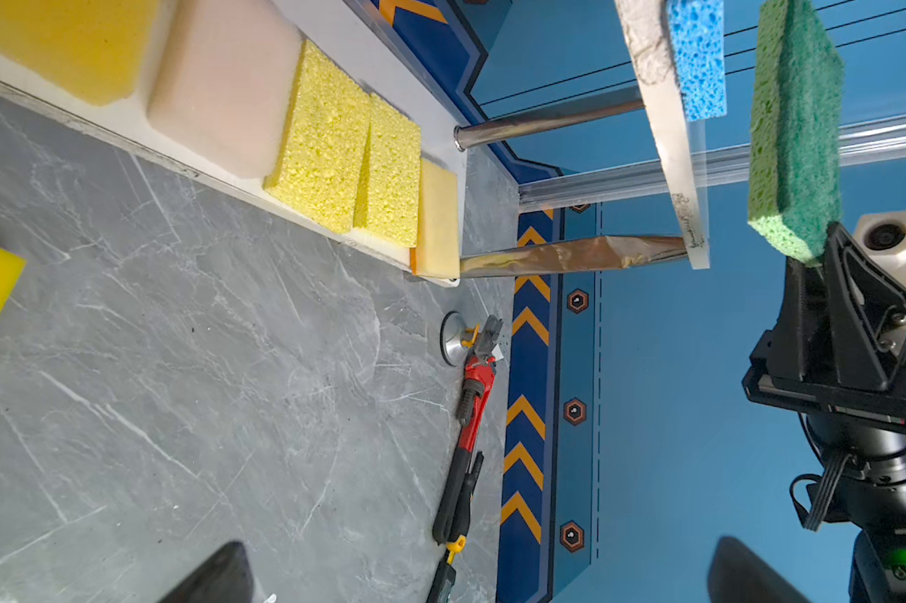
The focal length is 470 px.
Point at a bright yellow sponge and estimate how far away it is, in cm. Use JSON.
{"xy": [389, 182], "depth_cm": 44.5}
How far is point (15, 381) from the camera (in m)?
0.27
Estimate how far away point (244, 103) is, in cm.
30.1
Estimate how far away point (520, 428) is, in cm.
90.1
